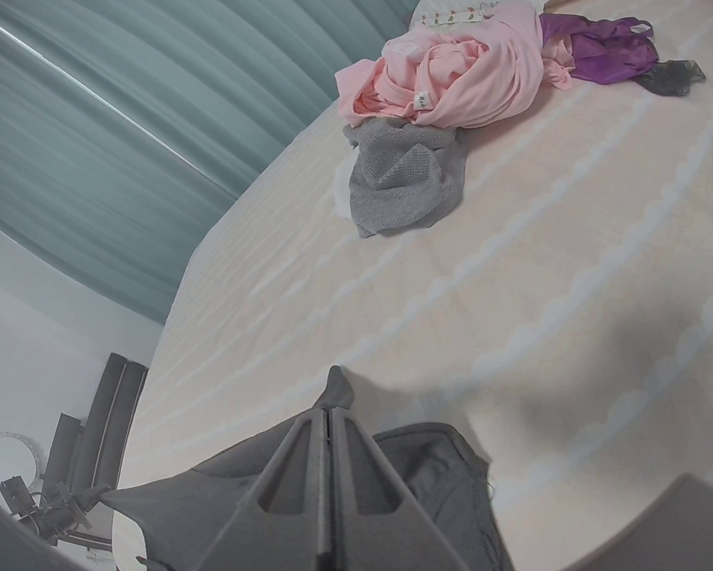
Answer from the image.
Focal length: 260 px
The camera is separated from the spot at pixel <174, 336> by 72.4 cm.
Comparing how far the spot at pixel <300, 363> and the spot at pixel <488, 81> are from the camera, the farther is the spot at pixel <300, 363>.
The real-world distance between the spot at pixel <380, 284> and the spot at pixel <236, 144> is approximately 136.1 cm.
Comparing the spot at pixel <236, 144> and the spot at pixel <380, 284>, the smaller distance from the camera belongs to the spot at pixel <380, 284>.
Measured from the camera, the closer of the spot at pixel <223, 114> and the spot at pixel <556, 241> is the spot at pixel <556, 241>.
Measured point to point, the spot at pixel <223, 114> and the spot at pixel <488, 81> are 136.3 cm apart.
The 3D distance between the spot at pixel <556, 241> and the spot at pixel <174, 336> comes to 95.7 cm.
